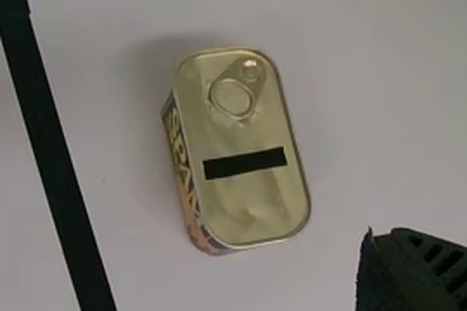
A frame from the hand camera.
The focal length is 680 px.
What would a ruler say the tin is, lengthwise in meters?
0.100 m.
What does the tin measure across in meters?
0.062 m.
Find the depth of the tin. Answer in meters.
0.337 m.
